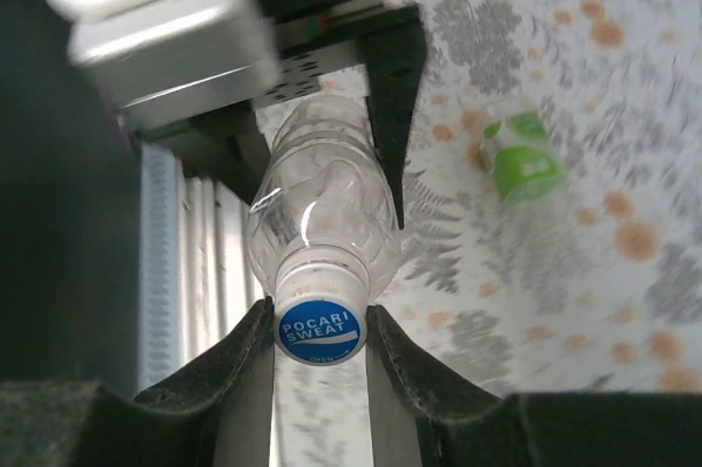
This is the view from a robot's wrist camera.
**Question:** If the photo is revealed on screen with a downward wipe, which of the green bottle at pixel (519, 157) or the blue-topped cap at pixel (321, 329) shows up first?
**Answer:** The green bottle

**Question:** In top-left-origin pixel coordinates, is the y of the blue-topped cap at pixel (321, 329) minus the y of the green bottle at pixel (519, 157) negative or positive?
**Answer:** Positive

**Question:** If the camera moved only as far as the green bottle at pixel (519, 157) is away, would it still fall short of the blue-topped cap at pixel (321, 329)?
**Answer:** No

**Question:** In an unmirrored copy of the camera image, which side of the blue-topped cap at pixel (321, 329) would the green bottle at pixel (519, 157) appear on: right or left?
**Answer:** Right

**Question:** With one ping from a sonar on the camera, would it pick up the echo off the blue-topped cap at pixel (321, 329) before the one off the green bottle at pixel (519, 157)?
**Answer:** Yes

